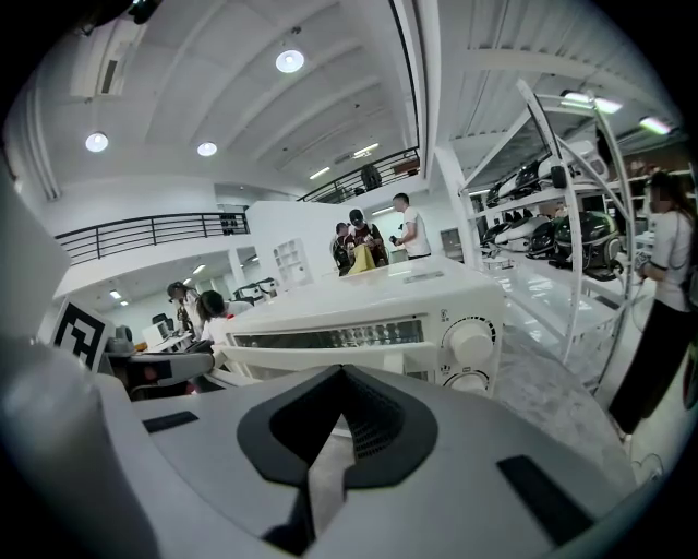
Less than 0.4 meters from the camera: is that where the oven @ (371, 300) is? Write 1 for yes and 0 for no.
1
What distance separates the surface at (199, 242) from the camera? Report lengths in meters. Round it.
~3.5 meters.
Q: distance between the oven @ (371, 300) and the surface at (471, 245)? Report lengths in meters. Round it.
~2.8 meters.
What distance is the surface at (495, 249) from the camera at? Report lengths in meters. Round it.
~1.4 meters.
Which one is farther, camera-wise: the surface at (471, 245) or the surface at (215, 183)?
The surface at (215, 183).
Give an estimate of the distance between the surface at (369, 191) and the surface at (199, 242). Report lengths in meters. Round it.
~5.3 meters.
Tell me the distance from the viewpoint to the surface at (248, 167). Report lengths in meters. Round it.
~4.6 meters.
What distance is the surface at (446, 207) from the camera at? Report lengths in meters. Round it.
~4.5 meters.
